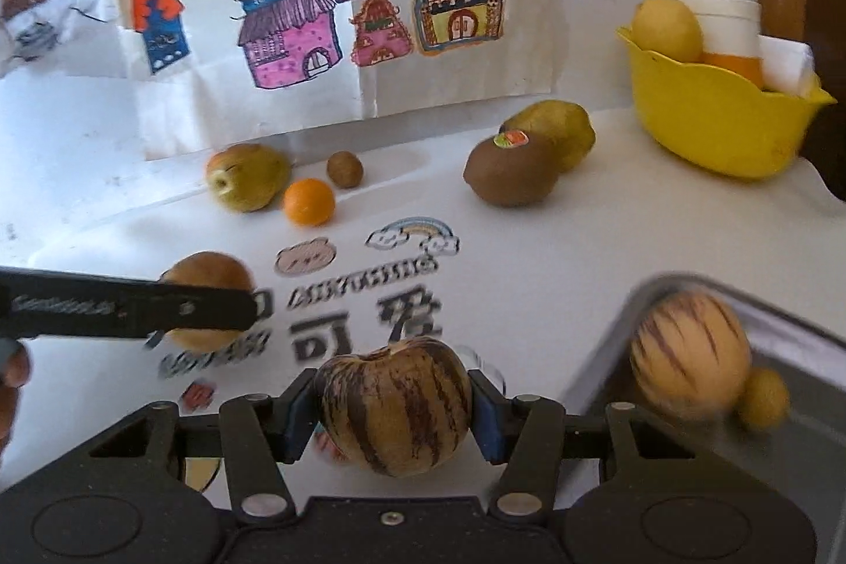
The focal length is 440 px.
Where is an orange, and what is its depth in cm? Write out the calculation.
Pixel: (308, 198)
Edges: (283, 202), (335, 202)
Size in pixels = 335 - 283 = 52 px
Real size: about 3.4 cm
Depth = focal length * real size / size in pixels = 440 * 3.4 / 52 = 28.8 cm
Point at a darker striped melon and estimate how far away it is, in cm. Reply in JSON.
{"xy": [395, 408], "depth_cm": 10.9}
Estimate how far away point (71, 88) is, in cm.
26.5
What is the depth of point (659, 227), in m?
0.249
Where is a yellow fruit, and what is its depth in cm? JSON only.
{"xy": [664, 27], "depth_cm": 22.7}
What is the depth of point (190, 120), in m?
0.304
